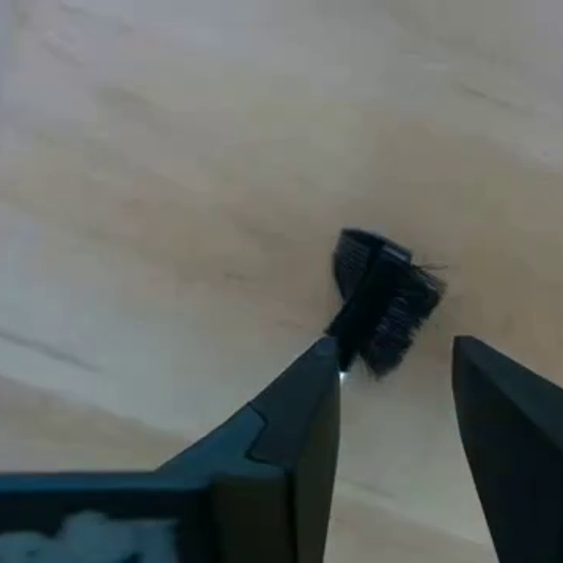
How big a vertical shift, in the gripper frame, aims the gripper at the small brush, in m?
Answer:
up by 0.015 metres
How far does the camera sit from the small brush, in m?
Answer:
about 0.108 metres
